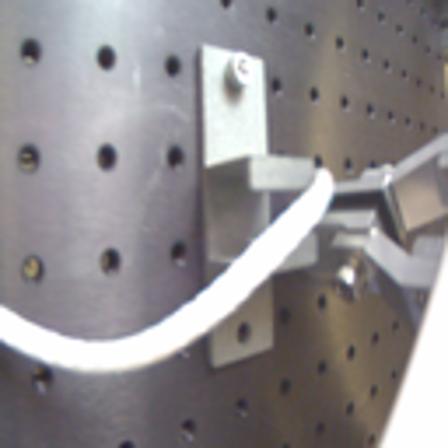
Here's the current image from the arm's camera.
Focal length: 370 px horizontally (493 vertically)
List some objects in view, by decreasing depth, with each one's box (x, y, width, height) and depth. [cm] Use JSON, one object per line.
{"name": "metal screw", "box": [228, 52, 24, 39], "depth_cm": 13.8}
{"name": "silver metal bracket", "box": [200, 46, 118, 322], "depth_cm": 11.4}

